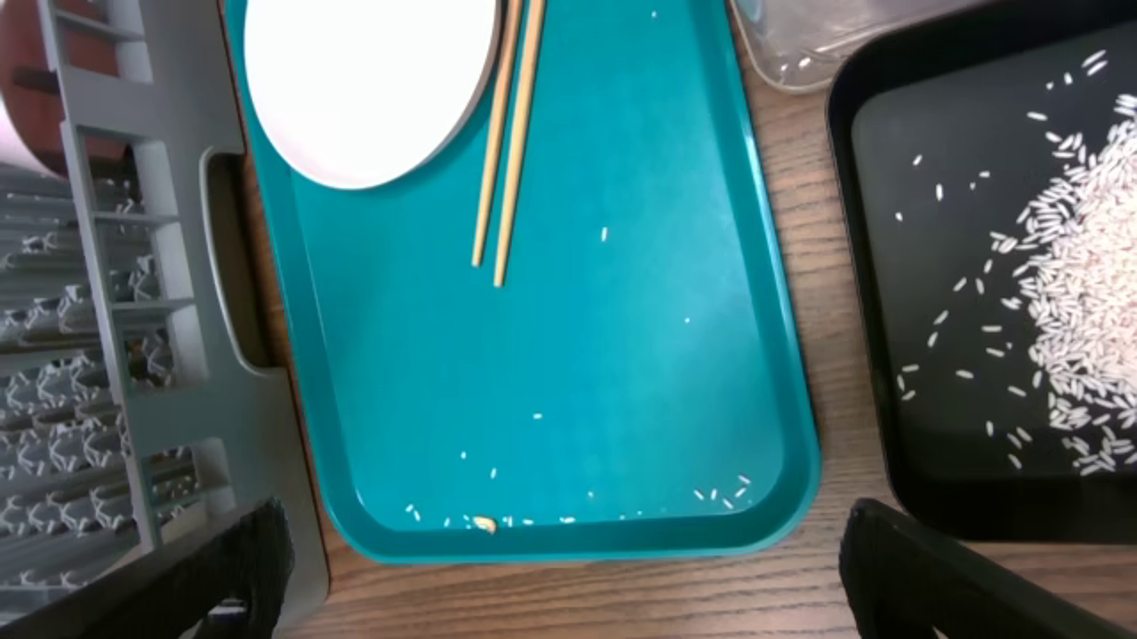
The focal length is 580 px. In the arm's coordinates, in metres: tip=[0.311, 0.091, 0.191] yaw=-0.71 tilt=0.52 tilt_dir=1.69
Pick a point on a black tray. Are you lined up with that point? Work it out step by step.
Black tray: at (937, 89)
Going straight down, the gripper lands at: (727, 359)
Error right in the picture: about 0.081 m
Error up in the picture: about 0.116 m
Picture right, in the arm's axes = (cos(yaw), sin(yaw)) = (cos(-0.71), sin(-0.71)) = (0.758, -0.652)
Picture up, in the arm's axes = (-sin(yaw), cos(yaw)) = (0.652, 0.758)
Move = error right * picture right + error up * picture up = 0.081 * (0.758, -0.652) + 0.116 * (0.652, 0.758) = (0.137, 0.035) m
Goal = tip + move = (0.311, 0.091) + (0.137, 0.035) = (0.448, 0.126) m
Distance to move = sqrt(0.137^2 + 0.035^2) = 0.141 m
Lined up (within 0.02 m)? 0.141 >= 0.02, so no
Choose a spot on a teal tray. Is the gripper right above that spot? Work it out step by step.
Teal tray: at (565, 398)
Going straight down, the gripper lands at: (727, 359)
Error right in the picture: about -0.083 m
Error up in the picture: about -0.026 m
Picture right, in the arm's axes = (cos(yaw), sin(yaw)) = (cos(-0.71), sin(-0.71)) = (0.758, -0.652)
Picture up, in the arm's axes = (-sin(yaw), cos(yaw)) = (0.652, 0.758)
Move = error right * picture right + error up * picture up = -0.083 * (0.758, -0.652) + (-0.026) * (0.652, 0.758) = (-0.080, 0.034) m
Goal = tip + move = (0.311, 0.091) + (-0.080, 0.034) = (0.231, 0.125) m
Distance to move = sqrt((-0.080)^2 + 0.034^2) = 0.087 m
Lined up (within 0.02 m)? 0.087 >= 0.02, so no
